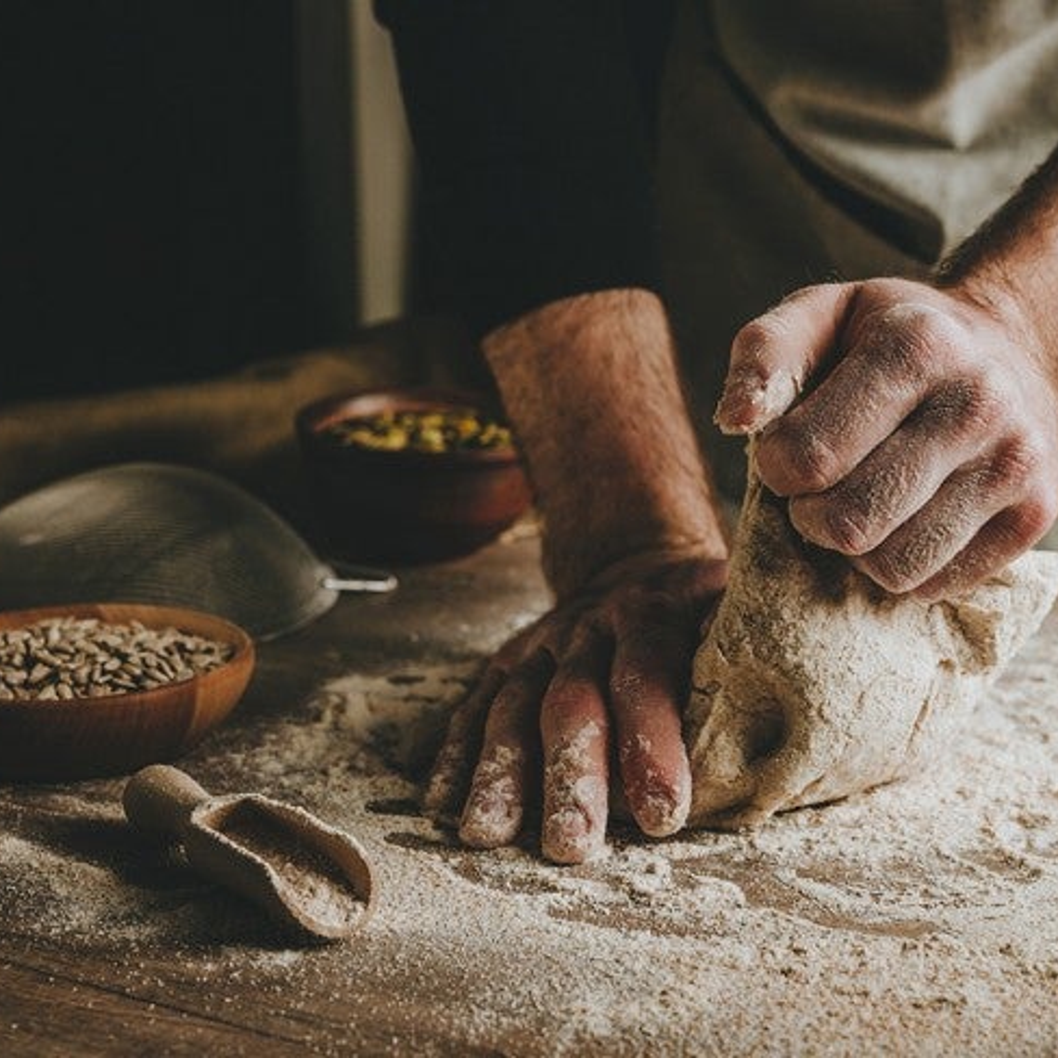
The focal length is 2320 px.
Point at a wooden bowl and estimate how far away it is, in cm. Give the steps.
Location: (408, 482)
Opposite edges: (306, 462), (527, 506)
Apparent span = sqrt((527 - 306)**2 + (506 - 462)**2) = 225 px
True span ~ 10.7 cm
Distance from the camera = focal length * true span / apparent span = 2320 * 10.7 / 225 = 110.3 cm
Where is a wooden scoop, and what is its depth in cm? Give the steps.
Location: (259, 850)
Opposite edges: (128, 783), (369, 907)
Apparent span = sqrt((369 - 128)**2 + (907 - 783)**2) = 271 px
True span ~ 9.1 cm
Distance from the camera = focal length * true span / apparent span = 2320 * 9.1 / 271 = 77.9 cm
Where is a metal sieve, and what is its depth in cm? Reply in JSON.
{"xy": [148, 549], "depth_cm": 100.4}
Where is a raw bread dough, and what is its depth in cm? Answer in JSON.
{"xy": [835, 671], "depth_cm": 81.3}
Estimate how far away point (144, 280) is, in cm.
143.0
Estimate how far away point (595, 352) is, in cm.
103.0
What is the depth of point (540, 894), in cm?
79.3
